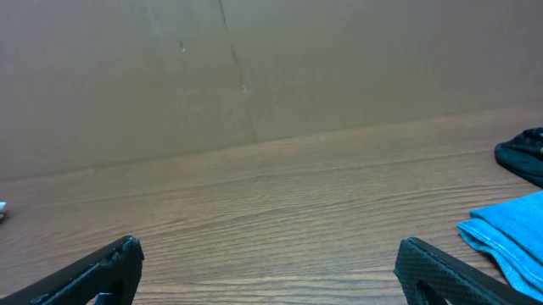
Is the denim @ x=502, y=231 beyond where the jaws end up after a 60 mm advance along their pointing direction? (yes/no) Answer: yes
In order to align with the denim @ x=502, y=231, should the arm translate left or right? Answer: right
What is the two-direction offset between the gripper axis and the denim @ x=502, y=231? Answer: right: 230 mm / down: 113 mm
